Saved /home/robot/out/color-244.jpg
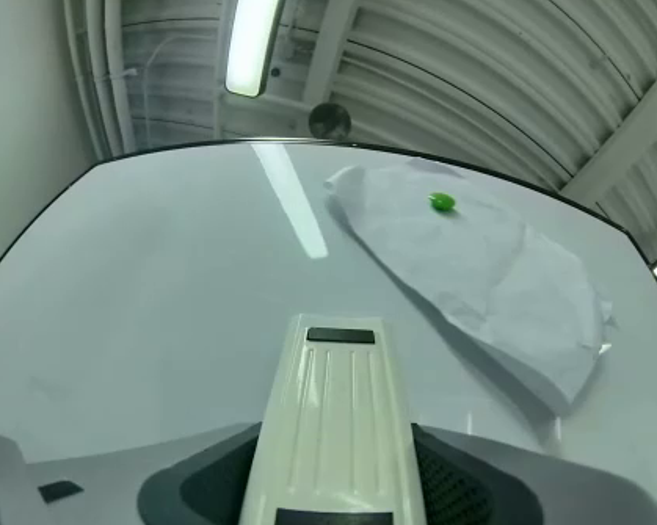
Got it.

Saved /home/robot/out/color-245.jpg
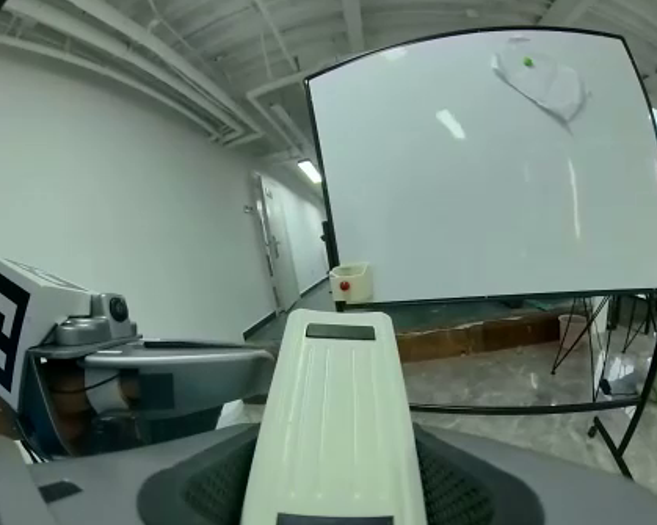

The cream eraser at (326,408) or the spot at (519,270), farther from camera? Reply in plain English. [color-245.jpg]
Given the cream eraser at (326,408) and the spot at (519,270), the farther one from the lens is the spot at (519,270).
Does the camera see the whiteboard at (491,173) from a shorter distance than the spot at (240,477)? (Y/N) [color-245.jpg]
N
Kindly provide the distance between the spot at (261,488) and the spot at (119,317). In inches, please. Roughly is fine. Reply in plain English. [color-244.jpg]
A string stretched from the spot at (261,488) to the spot at (119,317) would measure 7 inches.
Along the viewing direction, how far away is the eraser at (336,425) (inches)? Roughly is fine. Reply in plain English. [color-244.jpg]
The eraser at (336,425) sits 3 inches from the camera.
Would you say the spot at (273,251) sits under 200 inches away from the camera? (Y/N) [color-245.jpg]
Y
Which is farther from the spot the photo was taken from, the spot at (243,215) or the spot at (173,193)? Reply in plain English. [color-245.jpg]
Comparing the spot at (173,193) and the spot at (243,215), the more distant object is the spot at (243,215).
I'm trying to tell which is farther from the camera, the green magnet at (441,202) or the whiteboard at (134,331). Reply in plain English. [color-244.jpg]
Between the whiteboard at (134,331) and the green magnet at (441,202), the one that lies farther from the camera is the green magnet.
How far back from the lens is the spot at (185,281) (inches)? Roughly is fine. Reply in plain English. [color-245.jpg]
The camera is separated from the spot at (185,281) by 73 inches.
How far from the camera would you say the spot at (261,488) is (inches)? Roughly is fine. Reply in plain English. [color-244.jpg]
Along the camera's viewing axis, the spot at (261,488) is 2 inches out.
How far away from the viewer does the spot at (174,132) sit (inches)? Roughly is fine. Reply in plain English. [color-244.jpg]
The z-distance from the camera to the spot at (174,132) is 62 inches.
